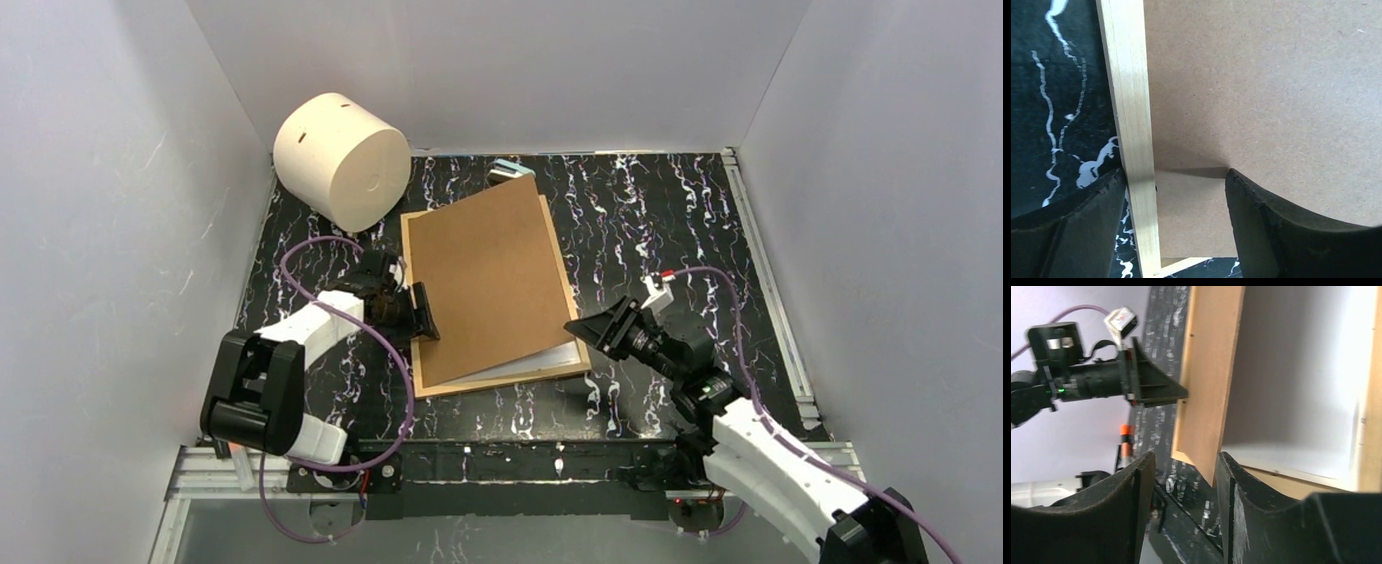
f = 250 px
fingertip plane to the board at (1285, 87) (m): 0.028
L/R offset to the board at (1285, 87) (m): 0.061 right
